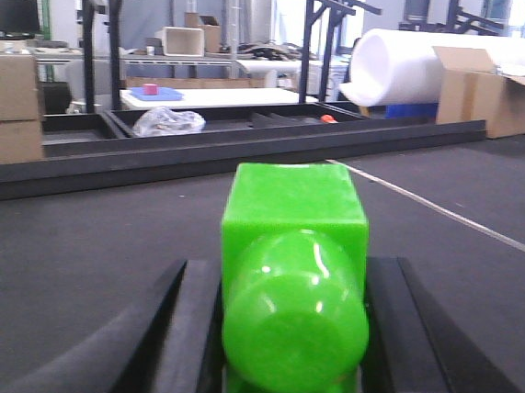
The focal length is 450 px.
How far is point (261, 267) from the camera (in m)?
0.095
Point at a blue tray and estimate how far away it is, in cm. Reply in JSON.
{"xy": [168, 94], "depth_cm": 225.5}
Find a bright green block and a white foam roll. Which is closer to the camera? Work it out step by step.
Bright green block: pixel (295, 224), depth ≈ 10.5 cm
White foam roll: pixel (395, 66), depth ≈ 175.4 cm
Depths: 10.5 < 175.4
Answer: bright green block
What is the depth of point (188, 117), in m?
1.758
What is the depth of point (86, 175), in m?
0.975
